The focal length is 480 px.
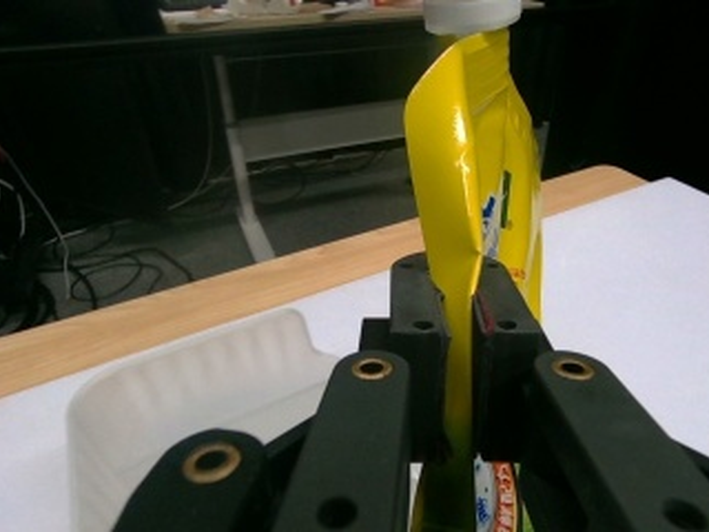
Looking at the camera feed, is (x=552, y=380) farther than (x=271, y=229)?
No

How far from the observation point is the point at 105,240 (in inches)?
65.97

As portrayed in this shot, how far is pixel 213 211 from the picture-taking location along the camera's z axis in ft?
5.882

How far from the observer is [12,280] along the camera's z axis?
4.470 ft

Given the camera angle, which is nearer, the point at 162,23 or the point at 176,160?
the point at 162,23

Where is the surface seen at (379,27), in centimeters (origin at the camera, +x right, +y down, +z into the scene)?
(6.6, -60.6, 121.9)

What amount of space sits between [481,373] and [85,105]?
1.660 metres

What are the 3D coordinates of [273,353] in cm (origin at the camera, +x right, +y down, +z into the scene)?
(-4.8, 5.3, 29.4)

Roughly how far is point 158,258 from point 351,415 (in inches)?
64.60

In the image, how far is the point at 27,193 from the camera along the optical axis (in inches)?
64.20

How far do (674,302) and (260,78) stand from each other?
1.419 m

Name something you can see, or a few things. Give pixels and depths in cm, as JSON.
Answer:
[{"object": "white plastic tray", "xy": [193, 400], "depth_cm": 28.6}]

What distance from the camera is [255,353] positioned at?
0.950ft

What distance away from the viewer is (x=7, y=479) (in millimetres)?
315

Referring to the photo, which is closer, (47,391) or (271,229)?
(47,391)

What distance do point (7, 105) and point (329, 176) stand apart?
104.3 centimetres

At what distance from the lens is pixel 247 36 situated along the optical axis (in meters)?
1.117

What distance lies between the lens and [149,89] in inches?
60.64
